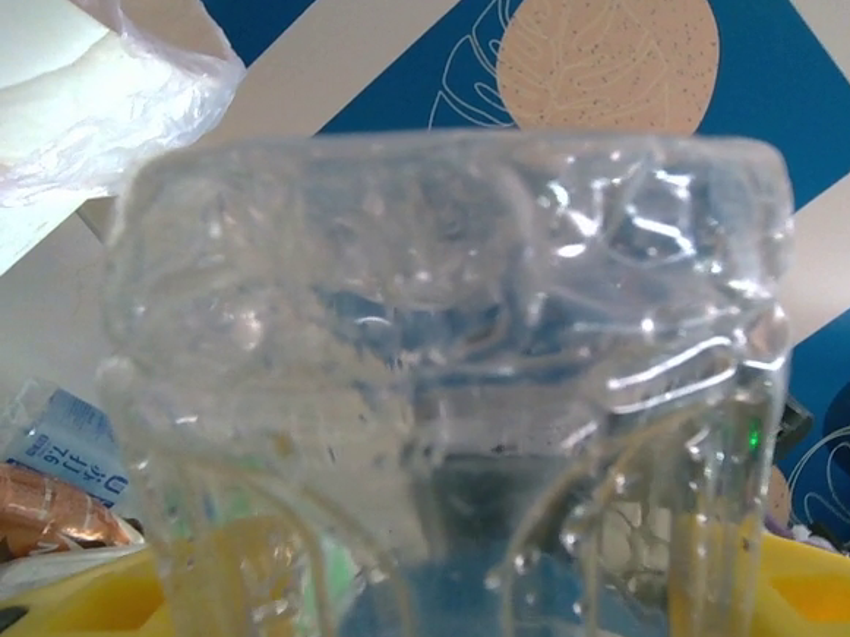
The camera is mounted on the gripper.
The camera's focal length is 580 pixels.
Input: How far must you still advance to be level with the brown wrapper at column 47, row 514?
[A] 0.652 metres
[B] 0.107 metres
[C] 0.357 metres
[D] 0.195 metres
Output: [D]
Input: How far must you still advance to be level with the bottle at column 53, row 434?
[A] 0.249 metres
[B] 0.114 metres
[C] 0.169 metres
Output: [A]
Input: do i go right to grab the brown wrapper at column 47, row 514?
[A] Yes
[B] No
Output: [B]
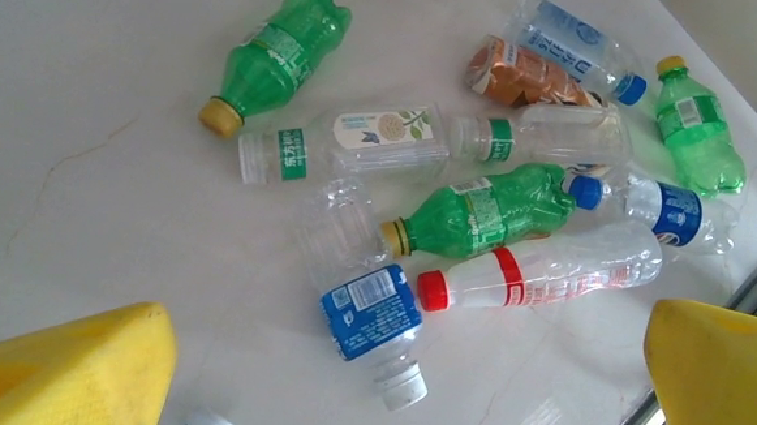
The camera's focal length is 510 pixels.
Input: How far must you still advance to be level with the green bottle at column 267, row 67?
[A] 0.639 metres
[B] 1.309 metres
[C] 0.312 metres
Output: [C]
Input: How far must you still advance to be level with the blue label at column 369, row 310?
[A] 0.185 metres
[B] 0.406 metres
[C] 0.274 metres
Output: [A]
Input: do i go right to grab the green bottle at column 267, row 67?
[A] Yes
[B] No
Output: [B]
